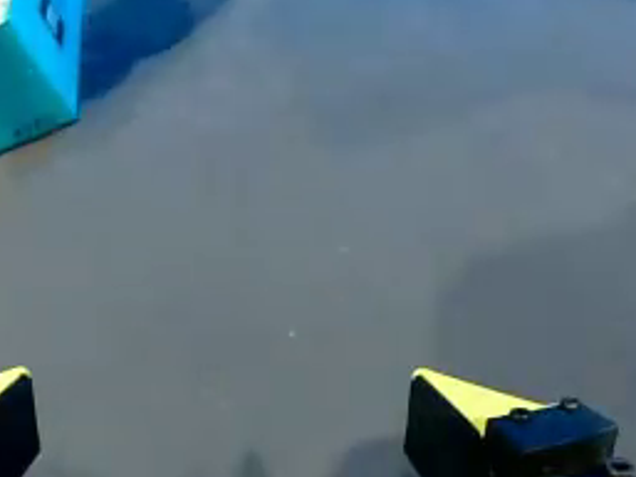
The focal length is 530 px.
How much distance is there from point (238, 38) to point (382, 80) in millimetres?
166

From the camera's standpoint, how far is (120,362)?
0.345 metres

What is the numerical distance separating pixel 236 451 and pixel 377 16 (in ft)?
1.370

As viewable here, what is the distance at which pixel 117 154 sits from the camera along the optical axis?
451 mm

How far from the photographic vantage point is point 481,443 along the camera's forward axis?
0.086m

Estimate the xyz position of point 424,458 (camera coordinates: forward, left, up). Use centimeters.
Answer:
(10.8, -2.5, -4.9)

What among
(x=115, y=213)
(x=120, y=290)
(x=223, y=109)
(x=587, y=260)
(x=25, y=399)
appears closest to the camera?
(x=25, y=399)

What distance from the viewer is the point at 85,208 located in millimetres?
422

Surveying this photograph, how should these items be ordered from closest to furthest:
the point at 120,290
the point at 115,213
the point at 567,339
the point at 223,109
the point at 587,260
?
the point at 567,339 < the point at 587,260 < the point at 120,290 < the point at 115,213 < the point at 223,109

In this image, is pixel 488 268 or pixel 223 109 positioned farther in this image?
pixel 223 109

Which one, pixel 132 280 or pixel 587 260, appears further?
pixel 132 280

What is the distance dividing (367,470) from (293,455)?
46mm

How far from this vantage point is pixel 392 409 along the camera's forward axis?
30.7cm

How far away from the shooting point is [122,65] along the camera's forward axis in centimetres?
52.1

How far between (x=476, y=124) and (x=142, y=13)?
421 millimetres

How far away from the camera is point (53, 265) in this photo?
0.396 metres

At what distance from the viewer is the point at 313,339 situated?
0.337 m

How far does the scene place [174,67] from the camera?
19.72 inches

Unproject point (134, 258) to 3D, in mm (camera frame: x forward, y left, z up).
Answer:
(388, 141, -17)

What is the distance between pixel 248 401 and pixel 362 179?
7.18 inches

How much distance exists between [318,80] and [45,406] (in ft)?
1.169

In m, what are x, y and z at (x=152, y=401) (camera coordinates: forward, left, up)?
(0.327, 0.107, -0.112)

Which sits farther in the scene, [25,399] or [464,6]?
[464,6]
